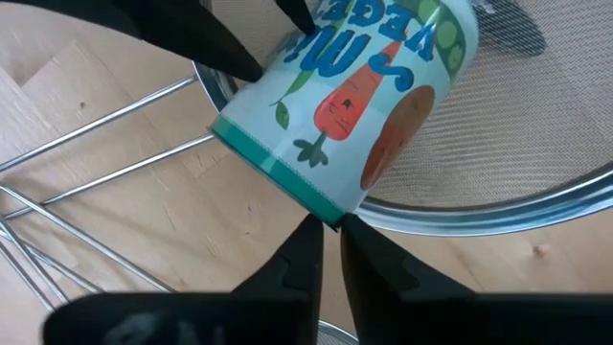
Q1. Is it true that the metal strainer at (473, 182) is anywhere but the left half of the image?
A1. yes

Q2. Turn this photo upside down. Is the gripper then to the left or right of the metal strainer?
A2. right

